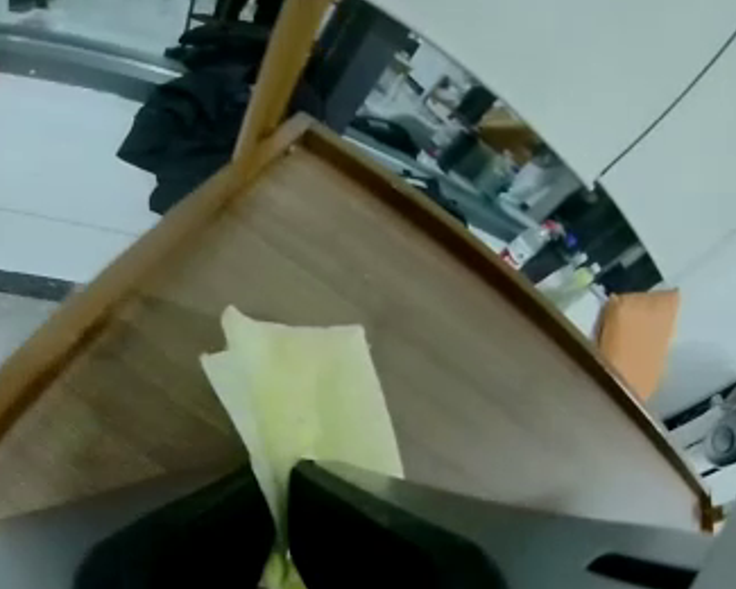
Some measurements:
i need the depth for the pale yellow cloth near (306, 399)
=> 4.4 inches.
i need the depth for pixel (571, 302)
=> 39.8 inches.
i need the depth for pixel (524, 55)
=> 24.8 inches.
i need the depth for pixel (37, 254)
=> 18.0 inches.
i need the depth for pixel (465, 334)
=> 7.7 inches.
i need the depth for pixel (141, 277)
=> 4.1 inches.
